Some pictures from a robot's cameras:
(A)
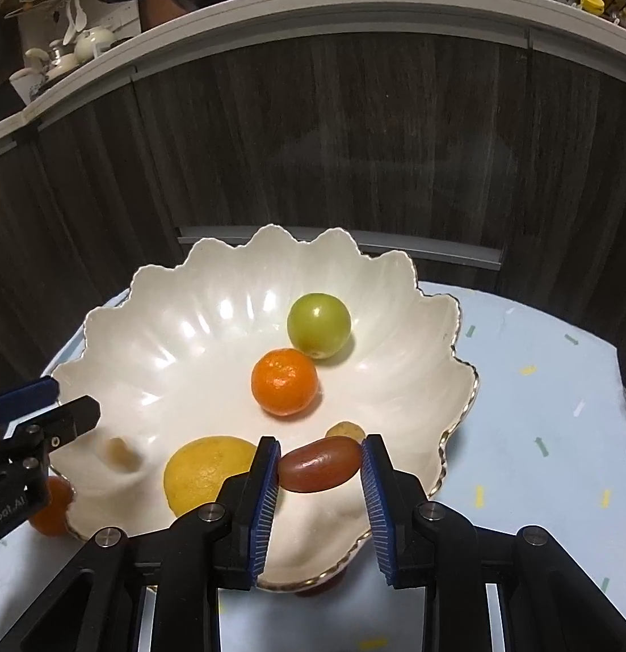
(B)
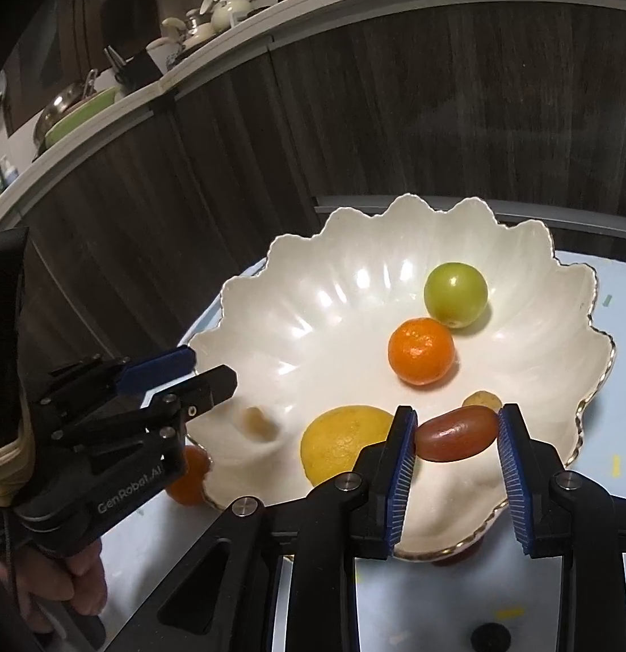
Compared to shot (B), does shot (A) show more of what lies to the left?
no
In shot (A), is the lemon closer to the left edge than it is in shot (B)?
yes
